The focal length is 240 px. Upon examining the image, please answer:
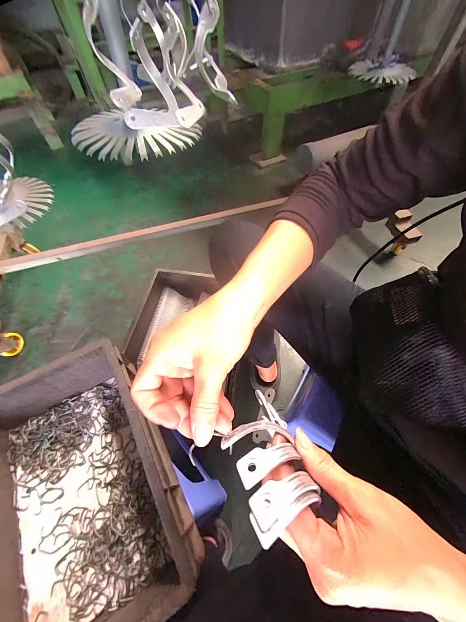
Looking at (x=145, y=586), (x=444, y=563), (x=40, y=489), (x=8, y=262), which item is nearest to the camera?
(x=444, y=563)

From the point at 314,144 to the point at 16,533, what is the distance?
5.005ft

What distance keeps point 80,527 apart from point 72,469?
82 mm

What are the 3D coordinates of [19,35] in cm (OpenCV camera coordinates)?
(-130.6, -168.5, 145.7)

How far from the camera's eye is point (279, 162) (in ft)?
4.523

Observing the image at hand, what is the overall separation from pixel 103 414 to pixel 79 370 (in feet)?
0.318

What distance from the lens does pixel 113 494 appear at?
372 mm

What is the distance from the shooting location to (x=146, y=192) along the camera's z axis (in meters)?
1.233

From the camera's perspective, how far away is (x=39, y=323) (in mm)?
837

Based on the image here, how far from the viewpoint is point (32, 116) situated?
136.5 cm

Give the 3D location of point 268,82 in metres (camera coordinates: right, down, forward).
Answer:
(0.179, -1.149, 1.195)

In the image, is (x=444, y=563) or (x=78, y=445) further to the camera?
(x=78, y=445)

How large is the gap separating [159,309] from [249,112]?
1358 mm

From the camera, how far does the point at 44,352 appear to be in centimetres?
78.5

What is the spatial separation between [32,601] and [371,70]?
1437mm

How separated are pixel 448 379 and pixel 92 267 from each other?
112.0 cm

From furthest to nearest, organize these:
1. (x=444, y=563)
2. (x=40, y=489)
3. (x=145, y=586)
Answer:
(x=40, y=489) → (x=145, y=586) → (x=444, y=563)

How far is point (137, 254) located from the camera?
1.010 m

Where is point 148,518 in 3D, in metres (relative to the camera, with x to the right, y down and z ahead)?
(-0.126, 0.310, 0.356)

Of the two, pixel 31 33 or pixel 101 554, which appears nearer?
pixel 101 554

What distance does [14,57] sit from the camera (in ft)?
5.276

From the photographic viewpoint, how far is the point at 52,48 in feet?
5.059

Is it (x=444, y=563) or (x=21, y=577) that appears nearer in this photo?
(x=444, y=563)
